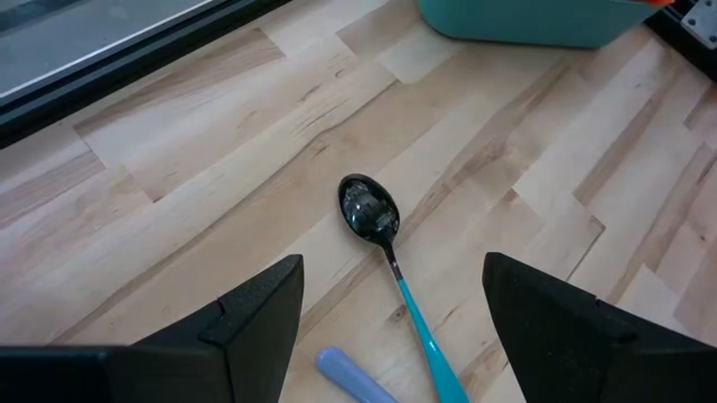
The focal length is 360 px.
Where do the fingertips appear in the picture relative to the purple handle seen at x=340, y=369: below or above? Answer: above
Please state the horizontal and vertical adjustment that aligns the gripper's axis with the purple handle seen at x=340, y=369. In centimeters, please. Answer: left by 2.5 / down by 13.1
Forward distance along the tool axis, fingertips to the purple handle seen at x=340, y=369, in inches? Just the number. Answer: 3.7
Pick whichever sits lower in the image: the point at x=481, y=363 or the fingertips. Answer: the point at x=481, y=363
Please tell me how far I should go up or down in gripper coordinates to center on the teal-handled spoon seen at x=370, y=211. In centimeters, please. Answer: down by 4.4
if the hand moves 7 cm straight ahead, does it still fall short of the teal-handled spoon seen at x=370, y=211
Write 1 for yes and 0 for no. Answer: 1
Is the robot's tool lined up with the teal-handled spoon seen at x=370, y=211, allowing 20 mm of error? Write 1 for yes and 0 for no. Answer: 0
